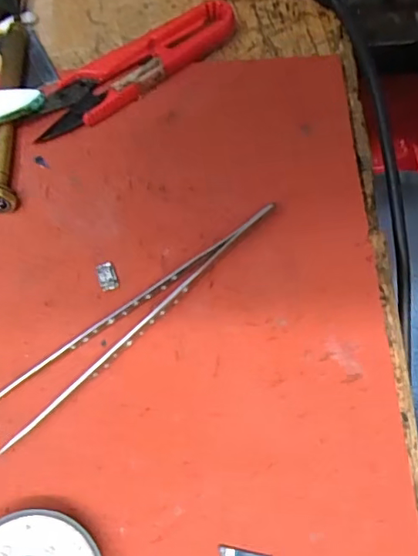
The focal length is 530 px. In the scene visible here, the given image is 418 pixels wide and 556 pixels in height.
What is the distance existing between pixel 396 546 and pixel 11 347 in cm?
15.0

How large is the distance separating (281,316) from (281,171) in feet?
0.204

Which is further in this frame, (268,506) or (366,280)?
(366,280)

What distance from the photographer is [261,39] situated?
9.79 inches

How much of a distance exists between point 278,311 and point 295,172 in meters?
0.060

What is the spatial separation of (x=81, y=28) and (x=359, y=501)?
23.3 centimetres

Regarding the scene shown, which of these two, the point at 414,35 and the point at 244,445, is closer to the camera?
the point at 244,445

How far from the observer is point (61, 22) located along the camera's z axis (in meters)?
0.251

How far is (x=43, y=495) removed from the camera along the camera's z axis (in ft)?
0.570

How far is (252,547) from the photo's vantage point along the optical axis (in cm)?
16.9

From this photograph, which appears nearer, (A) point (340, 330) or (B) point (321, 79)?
(A) point (340, 330)

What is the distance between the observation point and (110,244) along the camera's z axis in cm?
20.7

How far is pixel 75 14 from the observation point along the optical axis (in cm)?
25.2

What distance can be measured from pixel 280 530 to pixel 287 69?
188 mm

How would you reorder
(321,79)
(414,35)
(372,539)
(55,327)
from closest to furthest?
(372,539) → (55,327) → (321,79) → (414,35)

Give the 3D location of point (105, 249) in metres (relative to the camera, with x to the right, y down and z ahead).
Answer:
(-0.041, -0.011, 0.206)

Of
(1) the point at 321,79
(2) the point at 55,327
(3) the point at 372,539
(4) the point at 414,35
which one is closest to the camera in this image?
(3) the point at 372,539

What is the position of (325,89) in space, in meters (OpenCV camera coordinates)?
(0.051, -0.082, 0.234)

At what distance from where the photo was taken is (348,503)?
0.572 feet

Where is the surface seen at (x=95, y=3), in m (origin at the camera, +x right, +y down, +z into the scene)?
(-0.054, -0.130, 0.253)

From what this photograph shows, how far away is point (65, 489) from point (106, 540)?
0.022 meters

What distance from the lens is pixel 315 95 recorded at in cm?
23.3

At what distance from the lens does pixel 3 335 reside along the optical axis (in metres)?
0.194
